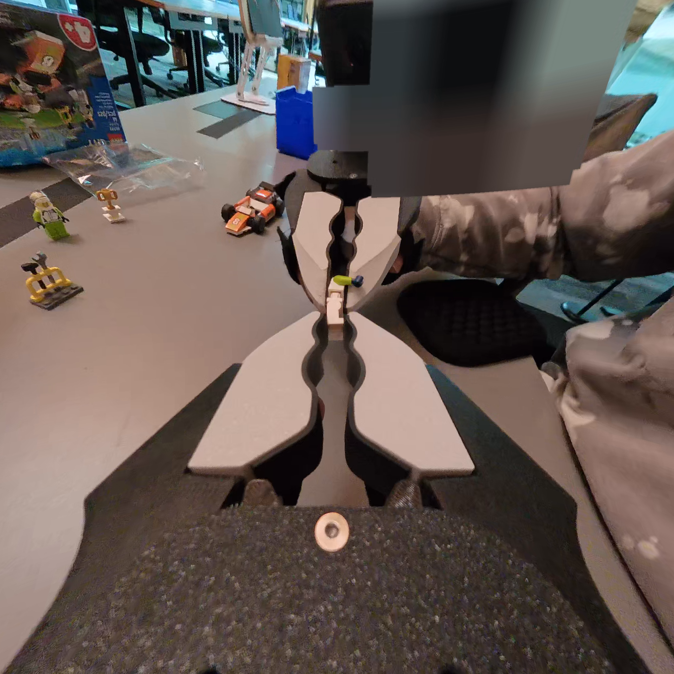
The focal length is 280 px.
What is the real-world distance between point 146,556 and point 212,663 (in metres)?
0.019

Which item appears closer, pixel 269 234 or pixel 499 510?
pixel 499 510

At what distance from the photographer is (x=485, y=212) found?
304mm

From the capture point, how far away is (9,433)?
171 mm

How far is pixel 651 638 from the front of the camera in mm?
177

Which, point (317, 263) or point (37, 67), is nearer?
point (317, 263)

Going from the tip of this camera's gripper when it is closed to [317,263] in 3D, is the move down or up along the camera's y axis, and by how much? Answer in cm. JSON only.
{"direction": "up", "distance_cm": 3.1}

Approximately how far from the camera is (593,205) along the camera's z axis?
297 mm

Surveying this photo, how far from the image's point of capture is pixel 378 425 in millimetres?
73

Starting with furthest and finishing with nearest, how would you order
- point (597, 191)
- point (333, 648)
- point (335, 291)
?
1. point (597, 191)
2. point (335, 291)
3. point (333, 648)

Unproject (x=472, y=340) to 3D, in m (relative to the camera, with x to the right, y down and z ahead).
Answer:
(0.146, 0.004, 0.304)

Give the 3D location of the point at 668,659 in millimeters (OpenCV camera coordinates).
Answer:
(201, 196, 171)

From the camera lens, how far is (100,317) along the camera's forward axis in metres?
0.240

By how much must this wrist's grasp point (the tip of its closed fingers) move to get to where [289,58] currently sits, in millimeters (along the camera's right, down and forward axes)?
(-130, -756, 633)

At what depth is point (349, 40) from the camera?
0.509 feet

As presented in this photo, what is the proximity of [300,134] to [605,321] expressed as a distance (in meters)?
0.647

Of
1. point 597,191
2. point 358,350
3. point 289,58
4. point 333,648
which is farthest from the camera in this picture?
point 289,58

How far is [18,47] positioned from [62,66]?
37mm

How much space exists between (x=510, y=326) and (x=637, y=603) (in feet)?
0.790

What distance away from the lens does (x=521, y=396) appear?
29.2 cm

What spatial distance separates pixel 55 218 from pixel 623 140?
106.5 cm

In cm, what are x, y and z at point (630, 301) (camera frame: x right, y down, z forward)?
(240.5, -29.2, 231.9)

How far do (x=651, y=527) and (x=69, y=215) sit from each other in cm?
59.2

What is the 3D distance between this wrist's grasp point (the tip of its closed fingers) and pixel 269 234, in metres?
0.293

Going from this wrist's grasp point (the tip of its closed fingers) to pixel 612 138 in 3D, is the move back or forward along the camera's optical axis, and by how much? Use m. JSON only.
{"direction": "forward", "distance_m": 0.508}

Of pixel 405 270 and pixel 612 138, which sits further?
pixel 612 138

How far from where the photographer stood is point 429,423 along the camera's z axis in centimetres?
7.4
